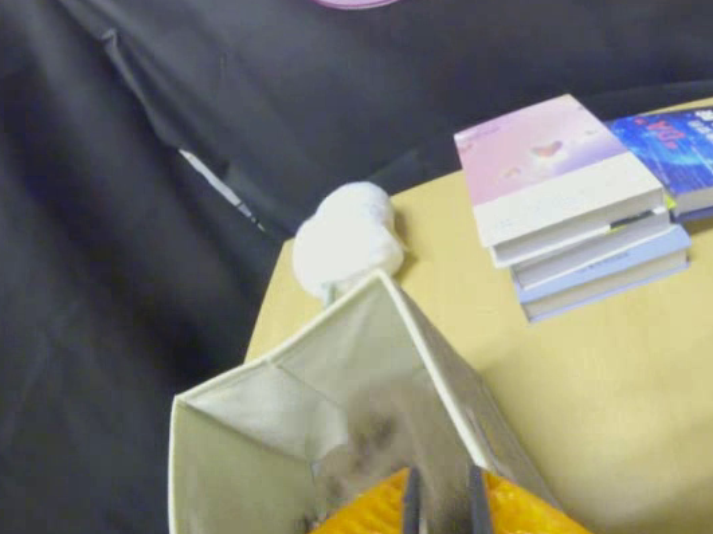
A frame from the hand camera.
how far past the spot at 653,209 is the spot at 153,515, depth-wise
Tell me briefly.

About 18.7 cm.

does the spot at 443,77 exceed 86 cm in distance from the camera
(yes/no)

no

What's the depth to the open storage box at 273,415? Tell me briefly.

Its depth is about 30.0 cm.

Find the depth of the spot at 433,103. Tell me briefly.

It's about 67.2 cm away.

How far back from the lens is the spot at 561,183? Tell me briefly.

Close to 34.4 cm.

